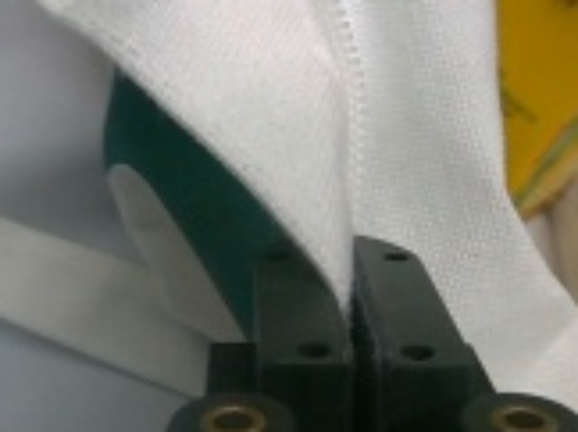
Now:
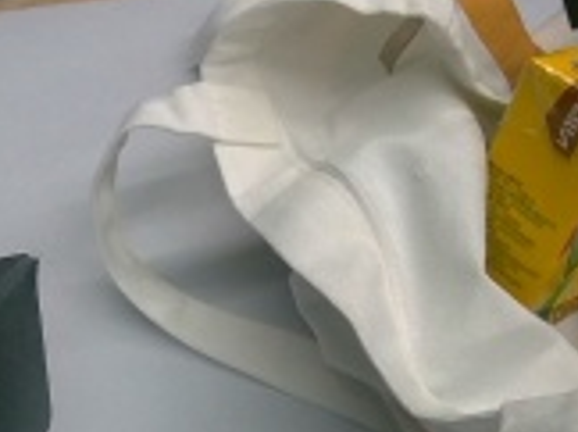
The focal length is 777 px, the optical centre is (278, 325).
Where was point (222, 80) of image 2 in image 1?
out of view
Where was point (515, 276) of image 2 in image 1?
hidden
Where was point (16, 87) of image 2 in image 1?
out of view
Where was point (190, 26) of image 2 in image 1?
out of view
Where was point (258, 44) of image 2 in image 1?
out of view
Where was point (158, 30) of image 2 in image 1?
out of view
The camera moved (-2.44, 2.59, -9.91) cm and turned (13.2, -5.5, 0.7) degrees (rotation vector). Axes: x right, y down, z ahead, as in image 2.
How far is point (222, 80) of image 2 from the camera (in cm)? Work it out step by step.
Match in image 1: out of view, so can't triangulate
Estimated depth ≈ 28.0 cm
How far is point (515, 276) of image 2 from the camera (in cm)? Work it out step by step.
Match in image 1: hidden, so can't triangulate
Estimated depth ≈ 27.7 cm
